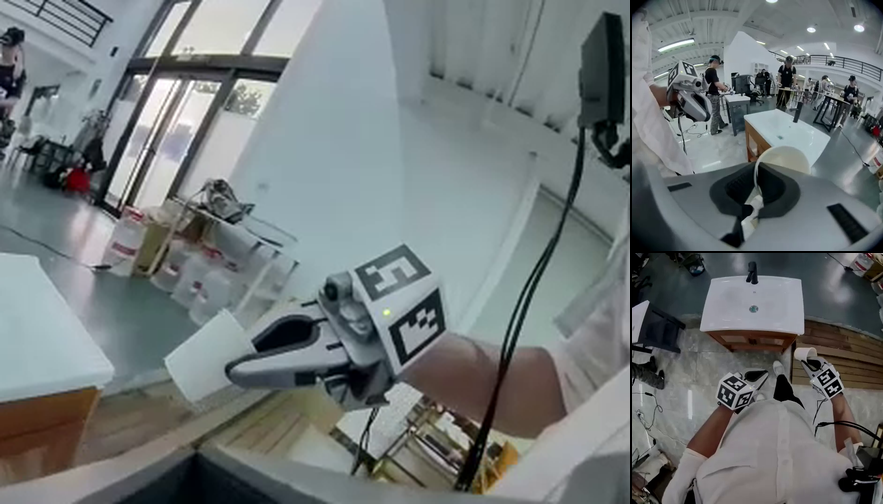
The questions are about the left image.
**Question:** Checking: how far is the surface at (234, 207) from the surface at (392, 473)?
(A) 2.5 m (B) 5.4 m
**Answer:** A

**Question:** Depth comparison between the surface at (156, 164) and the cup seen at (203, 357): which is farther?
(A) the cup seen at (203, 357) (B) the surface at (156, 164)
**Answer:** B

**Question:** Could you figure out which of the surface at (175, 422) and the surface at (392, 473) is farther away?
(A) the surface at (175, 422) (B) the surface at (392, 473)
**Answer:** B

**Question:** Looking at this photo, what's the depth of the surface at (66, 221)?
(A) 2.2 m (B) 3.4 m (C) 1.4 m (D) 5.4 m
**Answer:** A

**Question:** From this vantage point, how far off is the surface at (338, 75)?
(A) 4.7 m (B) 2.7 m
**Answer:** B

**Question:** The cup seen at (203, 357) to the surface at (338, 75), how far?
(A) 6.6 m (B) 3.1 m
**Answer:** B

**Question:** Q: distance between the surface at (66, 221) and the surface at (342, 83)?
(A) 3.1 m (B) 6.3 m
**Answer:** A

